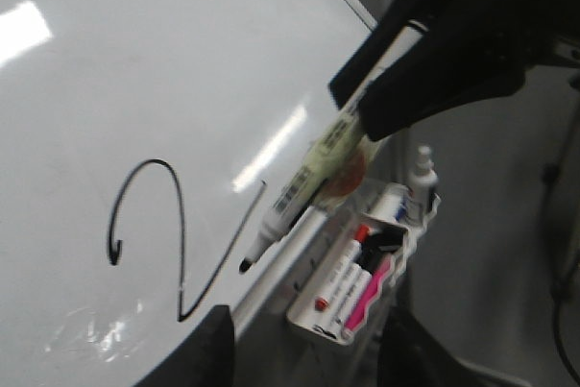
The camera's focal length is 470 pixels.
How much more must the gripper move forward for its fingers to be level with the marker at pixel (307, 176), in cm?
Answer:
About 9.2 centimeters
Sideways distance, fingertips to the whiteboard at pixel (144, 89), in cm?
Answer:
13.1 centimeters to the left
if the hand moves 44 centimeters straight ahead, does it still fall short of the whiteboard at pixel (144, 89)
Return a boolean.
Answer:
False
